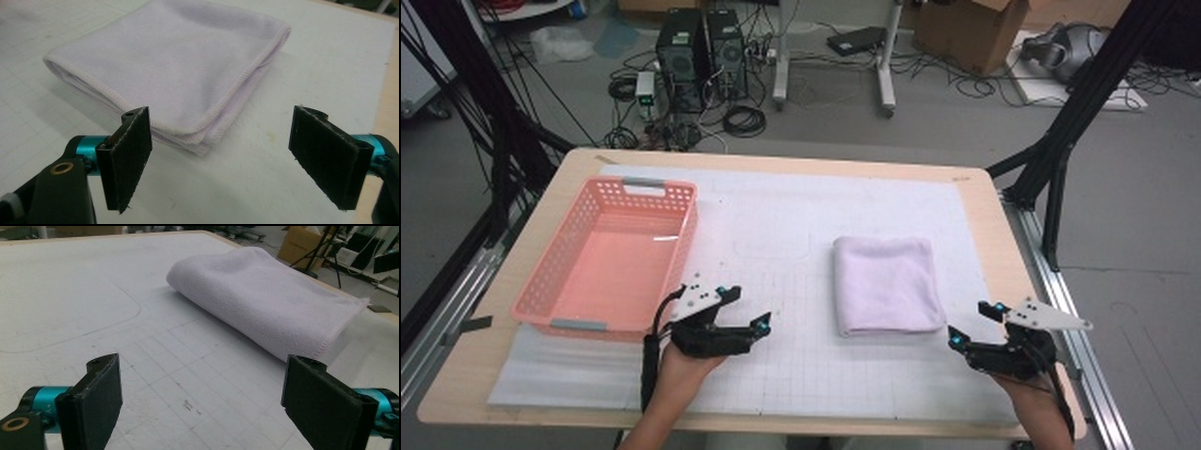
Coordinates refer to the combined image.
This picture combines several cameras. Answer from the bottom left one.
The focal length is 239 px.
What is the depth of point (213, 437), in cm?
15.7
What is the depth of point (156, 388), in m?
0.180
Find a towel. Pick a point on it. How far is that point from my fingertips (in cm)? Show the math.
Where the fingertips would meet: pixel (201, 371), depth ≈ 11.2 cm
Towel: pixel (270, 296), depth ≈ 25.6 cm
Forward = object depth - fingertip depth = 25.6 - 11.2 = 14.4 cm
Right of the fingertips ≈ 8.9 cm
Down from the fingertips ≈ -7.2 cm
Total distance = √(forward² + right² + down²) = √(14.4² + 8.9² + (-7.2)²) = 18.4 cm
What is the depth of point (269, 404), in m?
0.189
